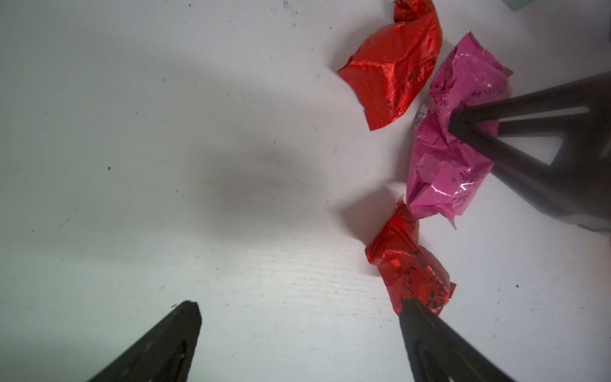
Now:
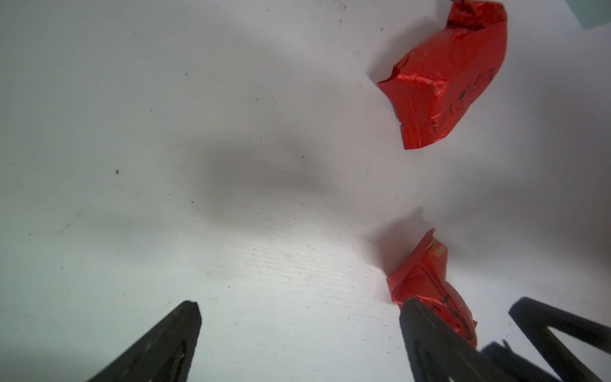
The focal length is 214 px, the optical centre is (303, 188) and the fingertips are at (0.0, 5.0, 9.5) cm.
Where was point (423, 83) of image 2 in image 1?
[373, 67]
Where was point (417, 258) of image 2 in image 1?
[388, 222]
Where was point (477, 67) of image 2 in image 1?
[417, 50]
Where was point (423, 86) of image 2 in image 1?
[374, 69]
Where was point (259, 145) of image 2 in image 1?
[233, 135]
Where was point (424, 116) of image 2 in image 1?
[380, 97]
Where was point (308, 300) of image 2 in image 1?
[294, 277]
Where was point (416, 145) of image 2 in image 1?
[379, 125]
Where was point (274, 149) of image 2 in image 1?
[247, 138]
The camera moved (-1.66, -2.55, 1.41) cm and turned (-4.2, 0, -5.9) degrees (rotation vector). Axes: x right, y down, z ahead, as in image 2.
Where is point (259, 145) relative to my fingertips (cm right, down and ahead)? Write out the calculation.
Match in image 1: (233, 135)
Lens distortion: small
Corrected for the turn = (233, 135) rotated by (4.2, 0, 5.9) degrees = (238, 111)
Parallax in y = 111 - 145 = -34 px
Pixels from centre = 111 - 188 = -77 px
Depth = (focal length · move down - pixels from centre · move ahead) / parallax = (214 · (-2.55) - (-77) · 1.41) / (-34) = (-545.7 - (-108.57)) / (-34) = -437.13 / (-34) = 12.9 cm
Right of the camera ≈ -2.7 cm
Down from the camera ≈ -2.4 cm
From the fingertips = (right, down, depth) - fingertips = (-2.7, -2.4, 12.9) - (0.0, 5.0, 9.5) = (-2.7, -7.4, 3.4) cm
Is that point where the fingertips would close? no
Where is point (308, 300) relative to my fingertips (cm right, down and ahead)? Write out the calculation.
Match in image 1: (294, 277)
Lens distortion: small
Corrected for the turn = (294, 277) rotated by (4.2, 0, 5.9) degrees = (286, 258)
Parallax in y = 258 - 300 = -42 px
Pixels from centre = 258 - 188 = 70 px
Depth = (focal length · move down - pixels from centre · move ahead) / parallax = (214 · (-2.55) - 70 · 1.41) / (-42) = (-545.7 - 98.7) / (-42) = -644.4 / (-42) = 15.3 cm
Right of the camera ≈ 0.3 cm
Down from the camera ≈ 7.5 cm
From the fingertips = (right, down, depth) - fingertips = (0.3, 7.5, 15.3) - (0.0, 5.0, 9.5) = (0.3, 2.5, 5.8) cm
Is that point where the fingertips would close? no
